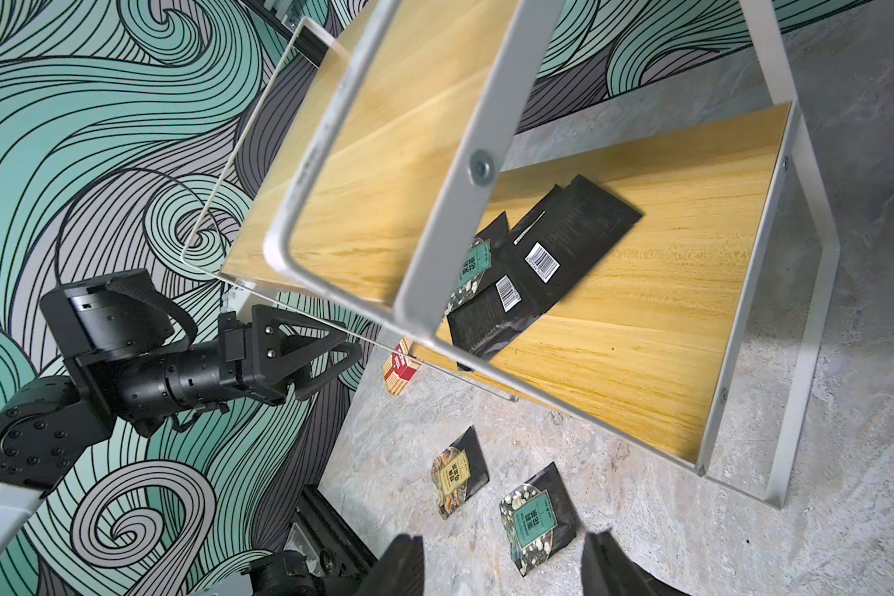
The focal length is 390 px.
The forward offset of the barcode at (540,259) from the gripper's fingertips along the tool axis is nine inches.
To grasp the barcode at (540,259), the jaws have to slide right.
